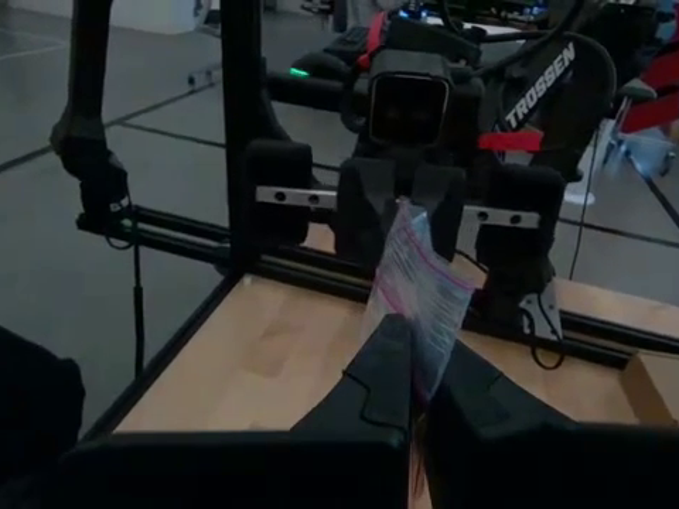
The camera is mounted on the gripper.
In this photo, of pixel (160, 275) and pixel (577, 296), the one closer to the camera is pixel (577, 296).
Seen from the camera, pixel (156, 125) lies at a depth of ten feet.
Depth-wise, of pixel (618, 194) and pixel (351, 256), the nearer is pixel (351, 256).
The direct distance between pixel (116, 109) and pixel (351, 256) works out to eleven feet.
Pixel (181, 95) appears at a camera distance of twelve feet.
